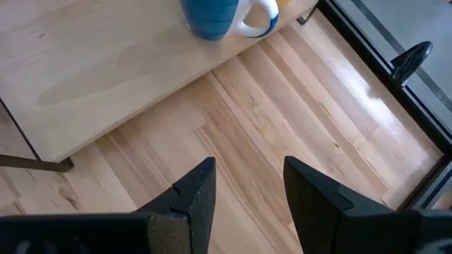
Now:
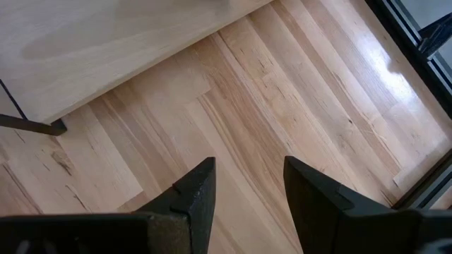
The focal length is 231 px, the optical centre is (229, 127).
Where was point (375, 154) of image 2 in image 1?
[362, 175]
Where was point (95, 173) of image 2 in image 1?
[100, 206]
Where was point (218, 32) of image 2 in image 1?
[212, 71]
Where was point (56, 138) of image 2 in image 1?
[64, 175]
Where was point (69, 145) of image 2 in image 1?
[75, 180]
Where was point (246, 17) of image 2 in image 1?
[236, 56]
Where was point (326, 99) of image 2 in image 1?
[313, 126]
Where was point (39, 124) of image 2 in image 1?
[51, 163]
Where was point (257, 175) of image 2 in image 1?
[252, 201]
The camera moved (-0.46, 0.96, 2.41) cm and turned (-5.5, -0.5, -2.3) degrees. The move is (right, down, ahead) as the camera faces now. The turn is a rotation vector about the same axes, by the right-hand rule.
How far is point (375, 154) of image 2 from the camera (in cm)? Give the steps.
In image 1: (362, 175)
Lens distortion: small
Corrected for the turn = (362, 175) rotated by (5.5, 0.5, 2.3) degrees = (361, 158)
Parallax in x = 361 - 375 = -14 px
Pixels from centre = 361 - 229 = 132 px
Depth = (focal length * move right - pixels from centre * move ahead) / parallax = (231 * (-0.46) - 132 * 2.41) / (-14) = (-106.26 - 318.12) / (-14) = -424.38 / (-14) = 30.3 cm
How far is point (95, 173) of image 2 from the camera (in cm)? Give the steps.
In image 1: (100, 206)
Lens distortion: small
Corrected for the turn = (100, 206) rotated by (5.5, 0.5, 2.3) degrees = (103, 177)
Parallax in x = 103 - 95 = 8 px, too small to triangulate
Estimated depth: about 24.4 cm
